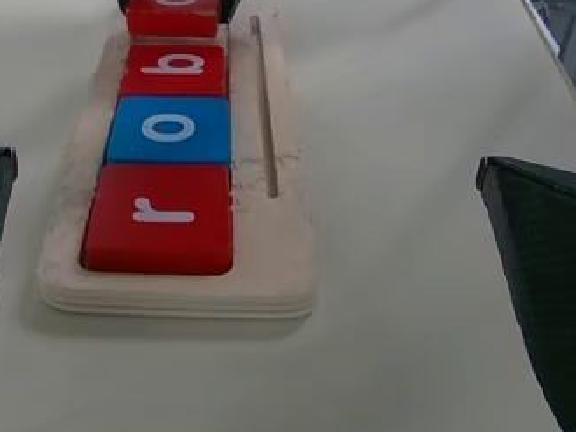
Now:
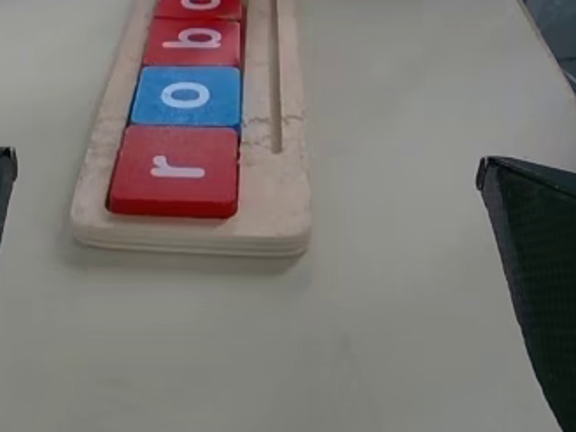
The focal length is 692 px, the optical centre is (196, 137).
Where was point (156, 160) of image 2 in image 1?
[138, 202]
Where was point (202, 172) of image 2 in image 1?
[190, 216]
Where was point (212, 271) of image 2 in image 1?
[198, 332]
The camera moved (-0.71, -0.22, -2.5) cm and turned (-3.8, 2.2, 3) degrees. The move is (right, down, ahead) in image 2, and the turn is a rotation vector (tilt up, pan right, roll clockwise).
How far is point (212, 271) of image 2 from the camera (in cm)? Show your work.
Same point in image 1: (198, 332)
Lens distortion: small
Corrected for the turn = (198, 332) rotated by (3.8, -2.2, -3) degrees = (180, 284)
Parallax in x = 180 − 212 = -32 px
Pixels from centre = 180 − 196 = -16 px
Depth = (focal length × move right − pixels from centre × move ahead) ÷ parallax = (692 × (-0.71) − (-16) × (-2.5)) ÷ (-32) = (-491.32 − 40) ÷ (-32) = -531.32 ÷ (-32) = 16.6 cm
